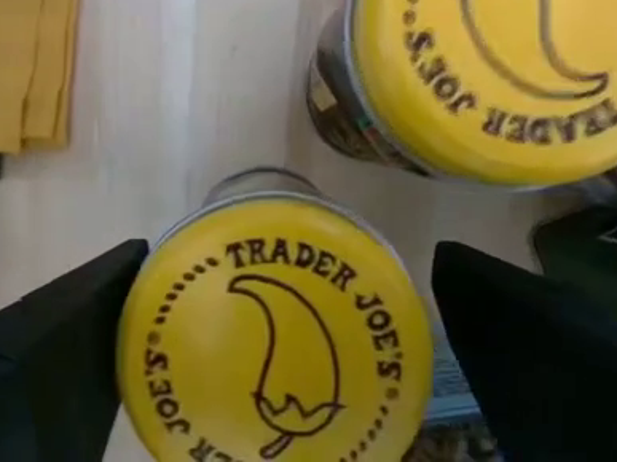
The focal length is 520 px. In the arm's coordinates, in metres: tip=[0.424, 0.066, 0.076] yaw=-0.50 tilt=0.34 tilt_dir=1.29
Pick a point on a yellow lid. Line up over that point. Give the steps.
Yellow lid: at (273, 360)
Going straight down, the gripper lands at: (282, 271)
Gap right in the image ≈ -0.002 m
Gap up in the image ≈ -0.007 m
Image right, in the arm's axes = (cos(yaw), sin(yaw)) = (cos(-0.50), sin(-0.50)) = (0.878, -0.479)
Image up, in the arm's axes = (-sin(yaw), cos(yaw)) = (0.479, 0.878)
Move = gap right · image right + gap up · image up = -0.002 · (0.878, -0.479) + (-0.007) · (0.479, 0.878) = (-0.005, -0.005) m
Goal = tip + move = (0.424, 0.066) + (-0.005, -0.005) = (0.419, 0.061) m
Length of the move = √((-0.005)² + (-0.005)²) = 0.007 m
Lined up already (within 0.02 m)? 0.007 < 0.02, so yes
